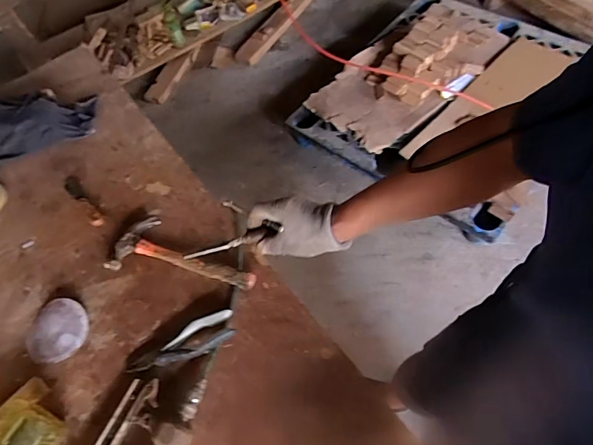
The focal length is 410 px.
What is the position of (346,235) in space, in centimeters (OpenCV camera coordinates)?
(6.8, 1.8, 56.8)

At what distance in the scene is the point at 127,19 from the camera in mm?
2241

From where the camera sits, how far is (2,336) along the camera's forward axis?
776 millimetres

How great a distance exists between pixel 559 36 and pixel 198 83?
1.689 m

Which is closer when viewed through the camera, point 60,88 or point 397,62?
point 60,88

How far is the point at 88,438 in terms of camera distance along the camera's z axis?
662 millimetres

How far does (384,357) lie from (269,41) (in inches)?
65.86

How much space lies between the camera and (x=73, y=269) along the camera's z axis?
0.832m

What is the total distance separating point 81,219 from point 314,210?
592mm

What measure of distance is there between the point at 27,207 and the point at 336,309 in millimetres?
987

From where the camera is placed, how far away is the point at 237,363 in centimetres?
69.9

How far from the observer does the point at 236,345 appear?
721mm

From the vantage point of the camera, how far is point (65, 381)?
2.367ft

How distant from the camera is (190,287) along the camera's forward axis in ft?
2.594

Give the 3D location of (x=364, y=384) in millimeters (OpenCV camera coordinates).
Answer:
(107, 256, 658)

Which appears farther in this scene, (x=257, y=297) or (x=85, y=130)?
(x=85, y=130)

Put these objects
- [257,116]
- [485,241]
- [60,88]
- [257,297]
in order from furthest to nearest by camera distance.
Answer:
[257,116]
[485,241]
[60,88]
[257,297]

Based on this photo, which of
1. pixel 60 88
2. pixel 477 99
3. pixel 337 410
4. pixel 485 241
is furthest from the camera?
pixel 477 99

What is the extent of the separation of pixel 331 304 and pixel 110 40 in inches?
64.47

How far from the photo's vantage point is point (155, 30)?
2.078 m

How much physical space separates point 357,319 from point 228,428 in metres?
0.867

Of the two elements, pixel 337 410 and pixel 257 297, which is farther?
pixel 257 297

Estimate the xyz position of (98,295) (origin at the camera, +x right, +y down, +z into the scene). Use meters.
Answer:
(-0.382, 0.142, 0.800)
